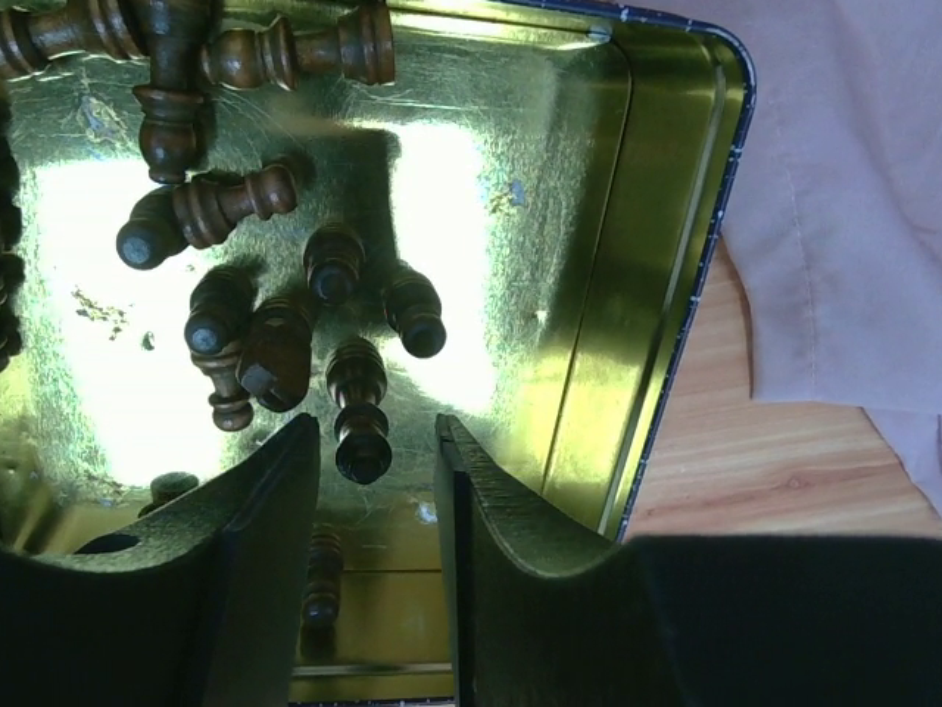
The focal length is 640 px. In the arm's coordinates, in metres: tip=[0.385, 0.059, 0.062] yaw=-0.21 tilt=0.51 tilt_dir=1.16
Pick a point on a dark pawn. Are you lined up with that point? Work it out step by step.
Dark pawn: at (356, 367)
Spot straight below the gripper: (375, 432)
Error right in the picture ≈ -0.002 m
Error up in the picture ≈ 0.005 m
Picture right, in the arm's axes = (cos(yaw), sin(yaw)) = (cos(-0.21), sin(-0.21)) = (0.978, -0.208)
Picture up, in the arm's axes = (-sin(yaw), cos(yaw)) = (0.208, 0.978)
Move = error right × picture right + error up × picture up = -0.002 × (0.978, -0.208) + 0.005 × (0.208, 0.978) = (-0.001, 0.005) m
Goal = tip + move = (0.385, 0.059) + (-0.001, 0.005) = (0.384, 0.064) m
Length of the move = √((-0.001)² + 0.005²) = 0.005 m
Lined up (within 0.02 m)? 0.005 < 0.02, so yes
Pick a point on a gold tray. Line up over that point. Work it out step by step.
Gold tray: at (533, 162)
Spot straight below the gripper: (375, 432)
Error right in the picture ≈ 0.045 m
Error up in the picture ≈ 0.058 m
Picture right, in the arm's axes = (cos(yaw), sin(yaw)) = (cos(-0.21), sin(-0.21)) = (0.978, -0.208)
Picture up, in the arm's axes = (-sin(yaw), cos(yaw)) = (0.208, 0.978)
Move = error right × picture right + error up × picture up = 0.045 × (0.978, -0.208) + 0.058 × (0.208, 0.978) = (0.056, 0.047) m
Goal = tip + move = (0.385, 0.059) + (0.056, 0.047) = (0.441, 0.106) m
Length of the move = √(0.056² + 0.047²) = 0.073 m
Already lined up (within 0.02 m)? 0.073 ≥ 0.02, so no
